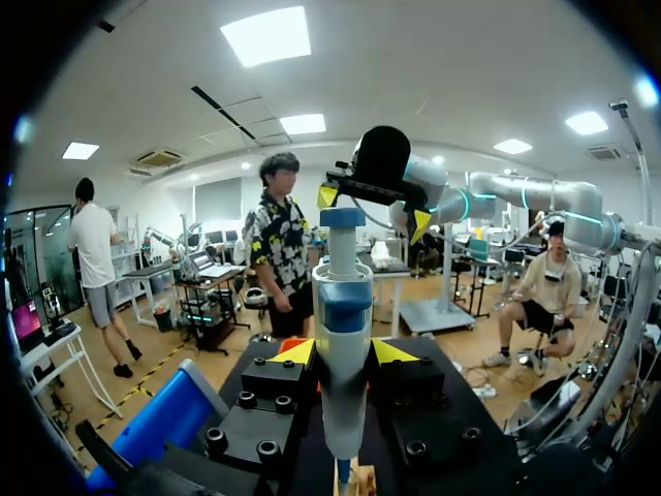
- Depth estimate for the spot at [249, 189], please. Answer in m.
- around 5.12 m
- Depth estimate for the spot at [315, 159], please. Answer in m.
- around 4.32 m
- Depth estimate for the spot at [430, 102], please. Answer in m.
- around 2.03 m
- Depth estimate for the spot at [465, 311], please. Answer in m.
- around 2.40 m
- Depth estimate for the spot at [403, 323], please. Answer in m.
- around 2.40 m
